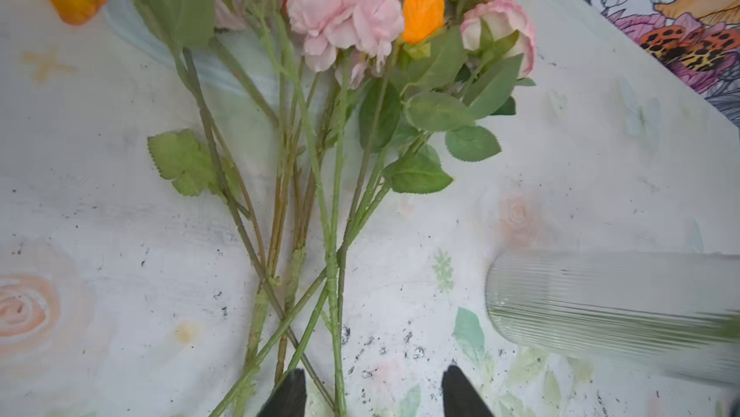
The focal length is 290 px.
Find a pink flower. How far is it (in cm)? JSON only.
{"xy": [344, 11], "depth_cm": 18.2}
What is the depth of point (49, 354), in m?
0.16
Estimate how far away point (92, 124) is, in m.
0.18
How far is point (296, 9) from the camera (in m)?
0.18
